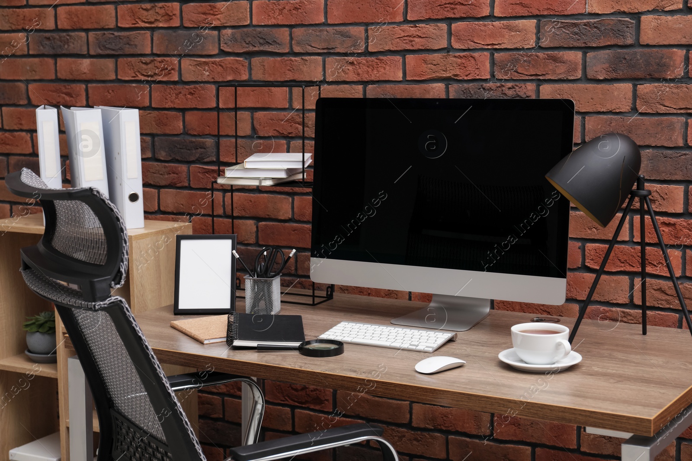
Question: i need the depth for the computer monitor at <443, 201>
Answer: From the look of it, the computer monitor at <443, 201> is 2.33 metres from the camera.

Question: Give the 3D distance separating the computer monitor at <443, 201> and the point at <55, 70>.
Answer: The actual distance between the computer monitor at <443, 201> and the point at <55, 70> is close to 1.41 metres.

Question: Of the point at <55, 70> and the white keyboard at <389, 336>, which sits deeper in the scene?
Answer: Of the point at <55, 70> and the white keyboard at <389, 336>, the camera is farther from the point at <55, 70>.

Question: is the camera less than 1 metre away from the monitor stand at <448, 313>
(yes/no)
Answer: no

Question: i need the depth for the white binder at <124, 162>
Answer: The picture puts the white binder at <124, 162> at a depth of 2.69 metres.

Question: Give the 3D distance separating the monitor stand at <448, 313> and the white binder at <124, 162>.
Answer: distance from the monitor stand at <448, 313> to the white binder at <124, 162> is roughly 0.93 metres

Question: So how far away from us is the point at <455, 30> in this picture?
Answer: The point at <455, 30> is at a depth of 2.63 metres.

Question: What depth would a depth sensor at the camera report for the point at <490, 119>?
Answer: The camera sees the point at <490, 119> at a depth of 2.28 metres.

